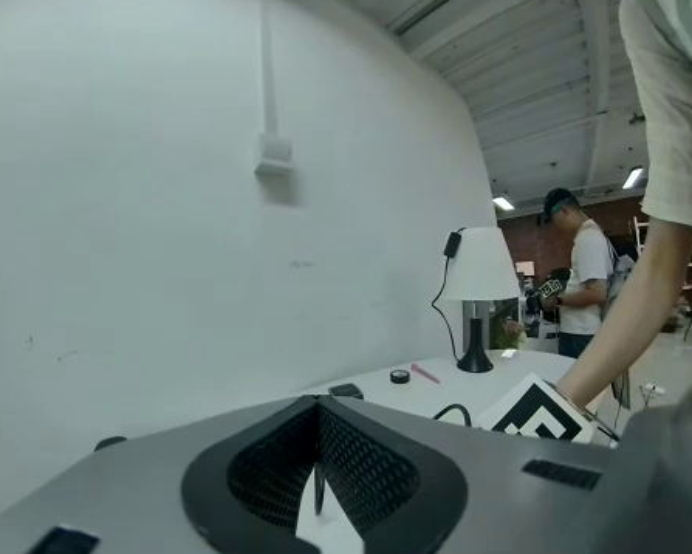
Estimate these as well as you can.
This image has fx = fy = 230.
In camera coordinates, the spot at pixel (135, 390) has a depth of 29.5cm.
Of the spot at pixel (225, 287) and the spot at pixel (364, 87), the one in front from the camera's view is the spot at pixel (225, 287).
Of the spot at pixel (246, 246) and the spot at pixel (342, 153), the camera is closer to the spot at pixel (246, 246).
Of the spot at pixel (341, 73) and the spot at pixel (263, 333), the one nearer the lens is the spot at pixel (263, 333).
